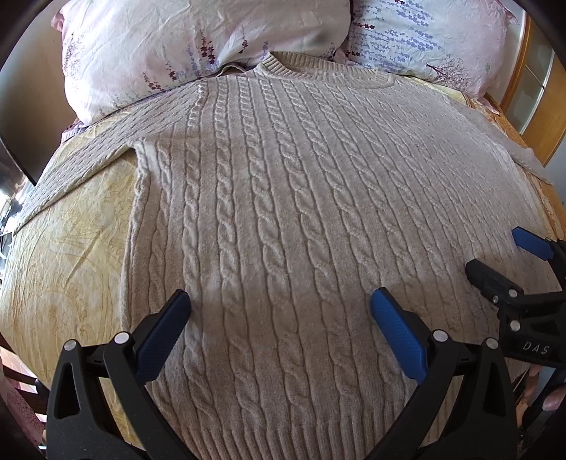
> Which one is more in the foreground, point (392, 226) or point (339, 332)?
point (339, 332)
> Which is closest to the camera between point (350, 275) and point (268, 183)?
point (350, 275)
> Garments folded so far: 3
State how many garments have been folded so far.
3 garments
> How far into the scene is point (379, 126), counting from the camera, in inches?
7.5 in
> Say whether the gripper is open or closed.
The gripper is open, with its fingers spread apart.
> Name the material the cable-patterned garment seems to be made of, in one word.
Knit
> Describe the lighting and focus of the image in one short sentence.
The scene is well lit and the image is mostly sharp.
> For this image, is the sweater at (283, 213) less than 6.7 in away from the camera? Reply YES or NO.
YES
